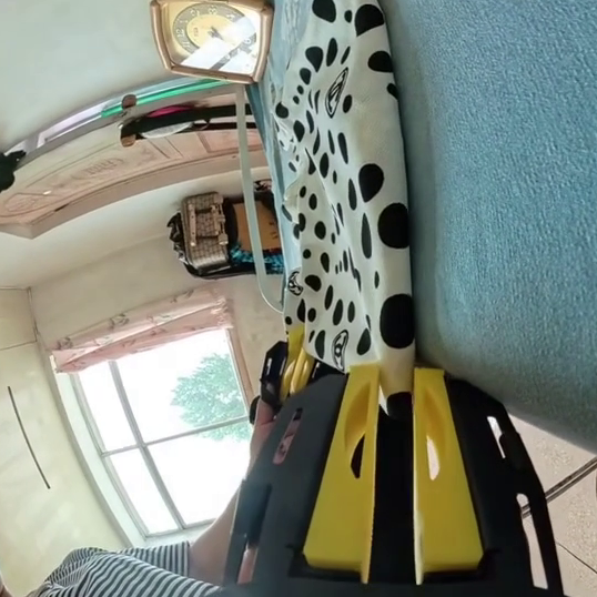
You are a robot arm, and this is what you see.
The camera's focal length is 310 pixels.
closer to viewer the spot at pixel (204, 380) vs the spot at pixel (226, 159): the spot at pixel (226, 159)
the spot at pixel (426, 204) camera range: 15 cm
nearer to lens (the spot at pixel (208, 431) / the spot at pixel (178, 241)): the spot at pixel (178, 241)
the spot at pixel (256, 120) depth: 118 cm
